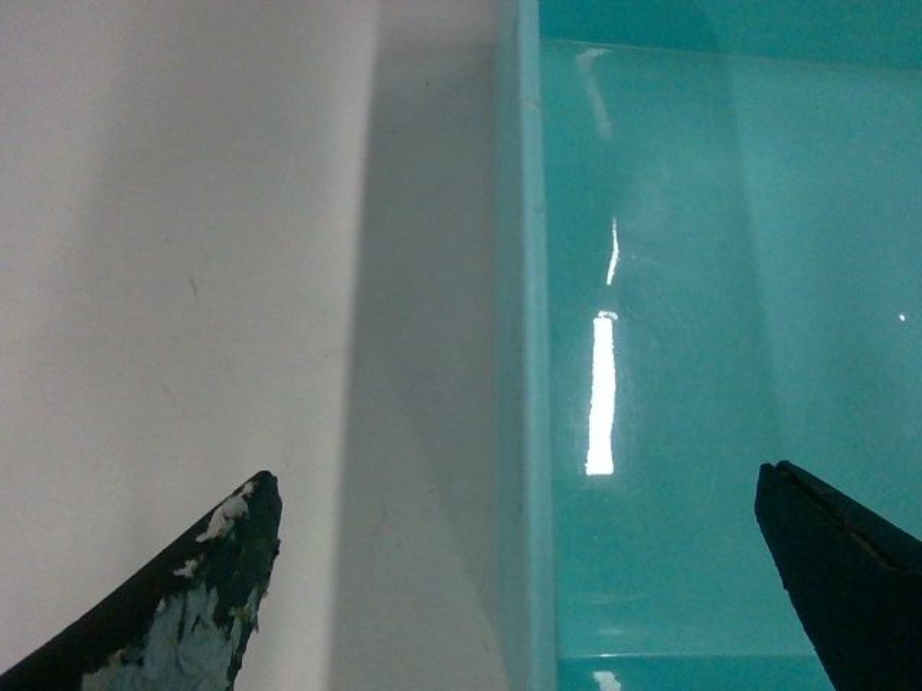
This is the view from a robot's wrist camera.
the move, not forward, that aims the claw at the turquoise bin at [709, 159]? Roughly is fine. Right: 3 inches, then up: 1 inch.
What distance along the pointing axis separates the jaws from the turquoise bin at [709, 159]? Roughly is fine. 6 inches.
